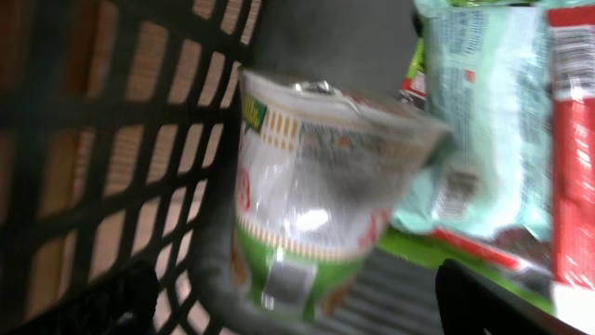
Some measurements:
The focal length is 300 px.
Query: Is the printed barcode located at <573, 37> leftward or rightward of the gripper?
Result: right
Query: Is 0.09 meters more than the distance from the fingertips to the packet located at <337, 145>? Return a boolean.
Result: true
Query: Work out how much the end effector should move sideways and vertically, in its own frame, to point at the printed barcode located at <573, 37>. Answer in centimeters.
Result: right by 11.9 centimeters; up by 6.6 centimeters
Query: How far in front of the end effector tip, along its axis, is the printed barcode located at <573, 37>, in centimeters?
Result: 7.0 centimeters
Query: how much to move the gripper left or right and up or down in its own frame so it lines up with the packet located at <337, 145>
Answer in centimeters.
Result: right by 1.4 centimeters; up by 3.4 centimeters
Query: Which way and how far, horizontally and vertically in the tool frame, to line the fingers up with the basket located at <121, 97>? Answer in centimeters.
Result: left by 5.5 centimeters; up by 5.1 centimeters
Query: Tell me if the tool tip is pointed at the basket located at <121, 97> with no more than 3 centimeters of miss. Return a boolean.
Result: false
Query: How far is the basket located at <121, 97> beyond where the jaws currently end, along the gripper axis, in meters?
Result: 0.024 meters
